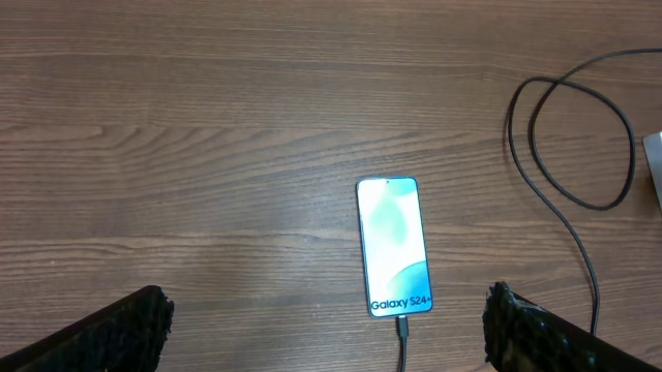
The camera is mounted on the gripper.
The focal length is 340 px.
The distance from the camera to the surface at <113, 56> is 15.3 inches.
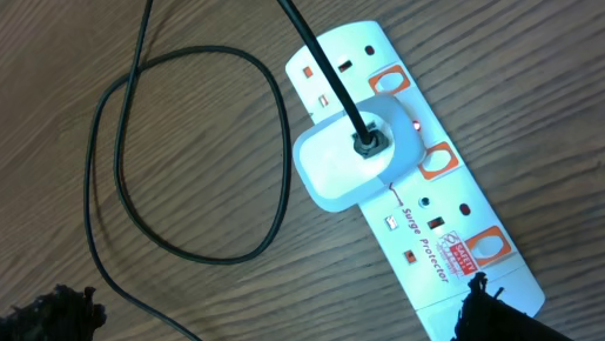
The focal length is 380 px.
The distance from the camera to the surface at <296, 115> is 11.0 inches.
